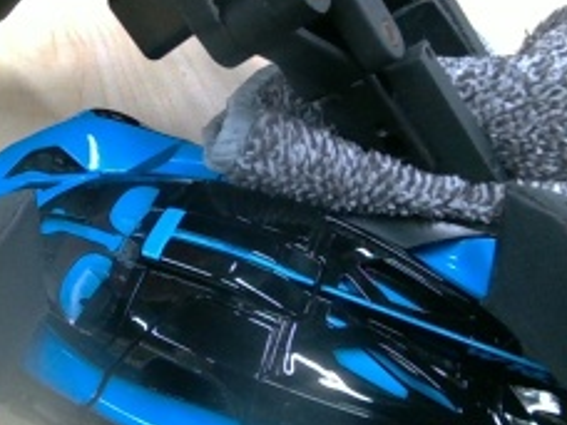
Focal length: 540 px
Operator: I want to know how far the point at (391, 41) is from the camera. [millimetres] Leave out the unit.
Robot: 96
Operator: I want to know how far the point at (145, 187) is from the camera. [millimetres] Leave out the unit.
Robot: 106
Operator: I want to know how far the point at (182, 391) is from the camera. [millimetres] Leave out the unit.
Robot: 85
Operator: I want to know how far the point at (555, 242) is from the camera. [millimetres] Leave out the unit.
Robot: 69
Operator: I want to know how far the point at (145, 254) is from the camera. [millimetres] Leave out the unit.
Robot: 90
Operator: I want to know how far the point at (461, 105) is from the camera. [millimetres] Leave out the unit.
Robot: 108
